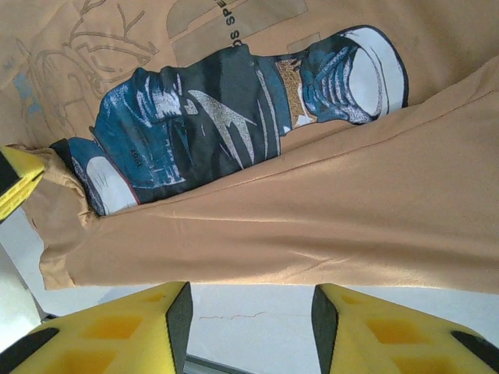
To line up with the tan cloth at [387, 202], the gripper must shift right.
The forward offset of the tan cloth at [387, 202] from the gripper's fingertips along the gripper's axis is 8.3 cm.
